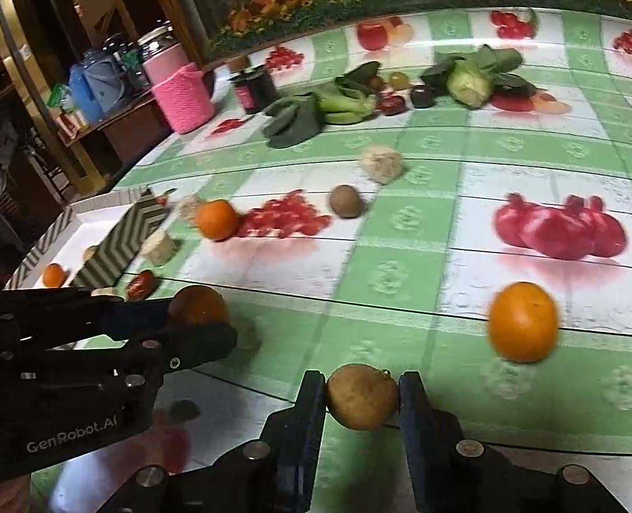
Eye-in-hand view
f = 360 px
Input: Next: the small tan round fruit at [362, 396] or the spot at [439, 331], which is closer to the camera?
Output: The small tan round fruit at [362, 396]
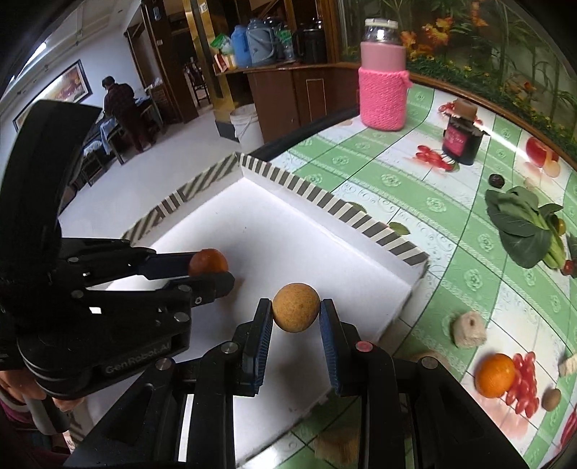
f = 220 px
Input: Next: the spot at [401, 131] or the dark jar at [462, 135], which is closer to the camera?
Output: The dark jar at [462, 135]
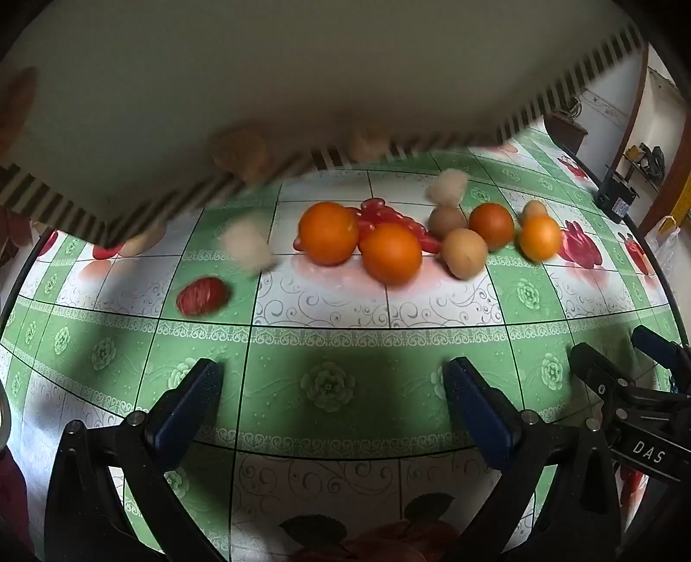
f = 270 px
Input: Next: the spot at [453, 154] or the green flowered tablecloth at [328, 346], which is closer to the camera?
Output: The green flowered tablecloth at [328, 346]
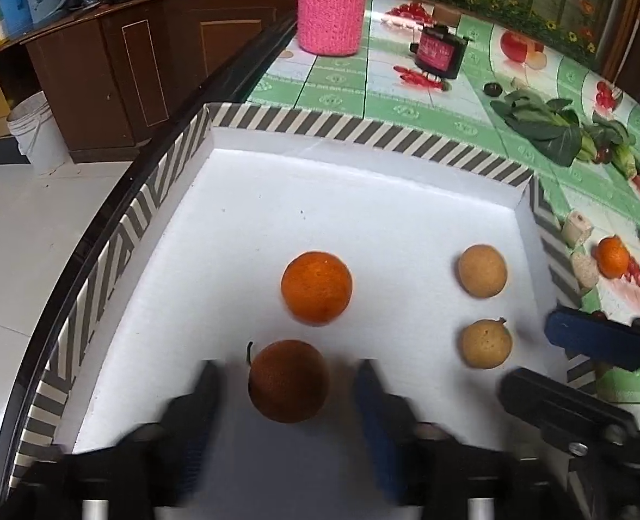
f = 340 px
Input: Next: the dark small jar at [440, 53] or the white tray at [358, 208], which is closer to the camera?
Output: The white tray
